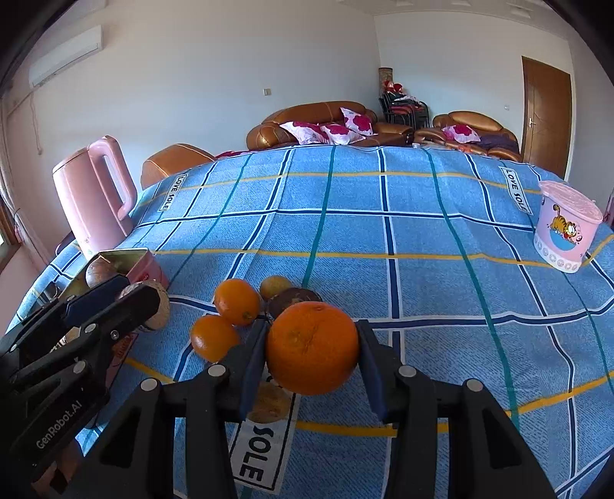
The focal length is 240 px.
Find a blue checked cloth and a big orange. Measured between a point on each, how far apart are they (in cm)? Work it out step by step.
Blue checked cloth: pixel (422, 238), depth ≈ 22.9 cm
Big orange: pixel (312, 347), depth ≈ 9.2 cm
Offset in the image plane ≈ 13.3 cm
Depth offset = 22.9 − 9.2 = 13.7 cm
Total distance = √(offset in the image plane² + depth offset²) = √(13.3² + 13.7²) = 19.1 cm
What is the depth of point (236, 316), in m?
0.163
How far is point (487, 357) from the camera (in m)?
0.117
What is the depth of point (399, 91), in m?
2.846
